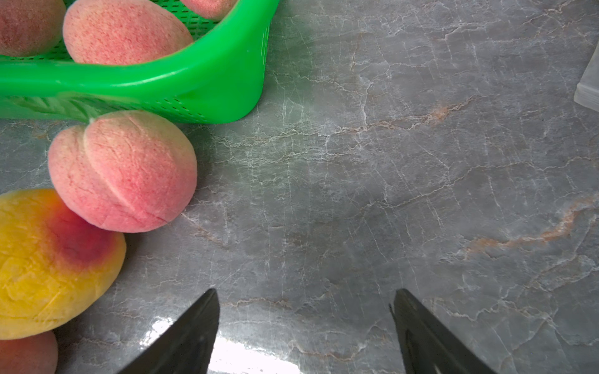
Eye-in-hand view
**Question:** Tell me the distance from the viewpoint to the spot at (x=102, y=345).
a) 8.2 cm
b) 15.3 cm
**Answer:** b

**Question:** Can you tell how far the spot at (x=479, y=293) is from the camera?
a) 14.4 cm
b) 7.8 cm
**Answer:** a

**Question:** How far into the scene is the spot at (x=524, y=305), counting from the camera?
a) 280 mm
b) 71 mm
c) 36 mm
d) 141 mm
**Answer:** d

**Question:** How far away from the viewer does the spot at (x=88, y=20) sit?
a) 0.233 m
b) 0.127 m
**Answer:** b

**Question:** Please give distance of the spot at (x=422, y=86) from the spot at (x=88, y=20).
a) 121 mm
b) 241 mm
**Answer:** b

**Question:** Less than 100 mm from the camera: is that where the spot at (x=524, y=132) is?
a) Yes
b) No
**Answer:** b

